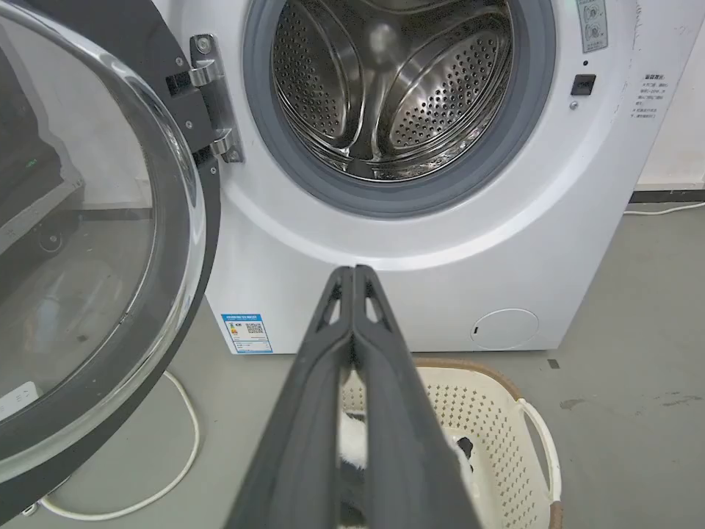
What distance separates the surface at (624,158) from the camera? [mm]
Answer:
400 millimeters, roughly.
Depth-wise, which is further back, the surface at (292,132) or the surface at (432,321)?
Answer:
The surface at (432,321), it's more distant.
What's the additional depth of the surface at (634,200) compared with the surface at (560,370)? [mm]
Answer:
The surface at (634,200) is 373 millimeters farther back.
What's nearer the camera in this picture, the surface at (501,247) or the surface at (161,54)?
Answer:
the surface at (161,54)
